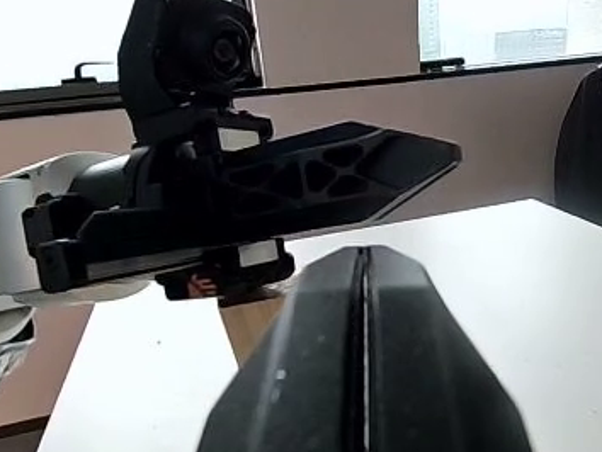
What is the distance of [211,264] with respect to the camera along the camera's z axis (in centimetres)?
19.3

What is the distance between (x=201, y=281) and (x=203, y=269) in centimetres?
1.1

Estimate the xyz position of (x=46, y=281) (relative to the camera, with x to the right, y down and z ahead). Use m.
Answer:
(-0.088, 0.020, 0.198)

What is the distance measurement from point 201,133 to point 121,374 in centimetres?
45.5

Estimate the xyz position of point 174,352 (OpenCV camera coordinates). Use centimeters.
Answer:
(-13.6, 13.9, 59.5)

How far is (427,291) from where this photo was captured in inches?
3.00

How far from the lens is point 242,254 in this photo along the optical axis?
0.188 meters

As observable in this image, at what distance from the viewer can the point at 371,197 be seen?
157 mm

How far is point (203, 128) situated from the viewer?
0.602 feet

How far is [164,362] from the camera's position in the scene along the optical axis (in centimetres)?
57.9

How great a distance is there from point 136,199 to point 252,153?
43mm

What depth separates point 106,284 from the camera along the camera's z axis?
0.202m

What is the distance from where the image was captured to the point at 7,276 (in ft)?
0.818

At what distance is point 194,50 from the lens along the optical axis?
0.627ft

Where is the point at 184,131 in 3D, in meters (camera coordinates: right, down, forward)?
(-0.038, -0.032, 0.183)
